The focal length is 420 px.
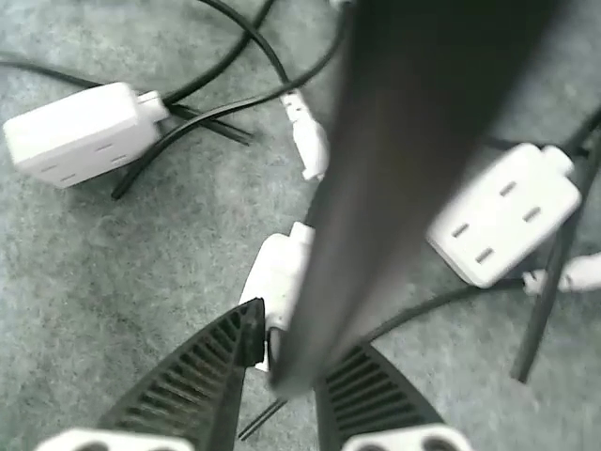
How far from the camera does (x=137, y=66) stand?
172mm

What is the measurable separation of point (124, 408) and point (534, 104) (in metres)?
0.163

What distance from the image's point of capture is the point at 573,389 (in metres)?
0.163

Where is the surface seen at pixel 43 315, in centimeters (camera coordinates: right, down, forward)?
(-11.4, 3.8, 18.2)

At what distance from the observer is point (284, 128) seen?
168mm

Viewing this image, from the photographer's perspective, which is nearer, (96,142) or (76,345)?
(96,142)

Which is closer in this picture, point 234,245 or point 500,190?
point 500,190

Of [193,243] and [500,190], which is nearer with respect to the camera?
[500,190]

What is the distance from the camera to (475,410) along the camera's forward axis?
0.549 ft

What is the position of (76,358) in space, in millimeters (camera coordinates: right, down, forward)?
(-100, 57, 182)

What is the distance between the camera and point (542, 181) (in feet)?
0.493

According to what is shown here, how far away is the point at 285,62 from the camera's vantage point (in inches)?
6.54

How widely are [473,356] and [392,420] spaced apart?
99 millimetres

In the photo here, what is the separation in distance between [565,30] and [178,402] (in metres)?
0.177

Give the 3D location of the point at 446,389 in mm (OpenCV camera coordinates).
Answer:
(54, 64, 168)

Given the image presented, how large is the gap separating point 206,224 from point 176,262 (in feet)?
0.068

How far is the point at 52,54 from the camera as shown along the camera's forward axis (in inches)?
6.91

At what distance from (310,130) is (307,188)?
0.023 meters

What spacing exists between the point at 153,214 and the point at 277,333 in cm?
8.6

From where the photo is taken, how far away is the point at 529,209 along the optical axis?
15.0cm

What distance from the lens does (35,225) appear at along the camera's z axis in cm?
18.0
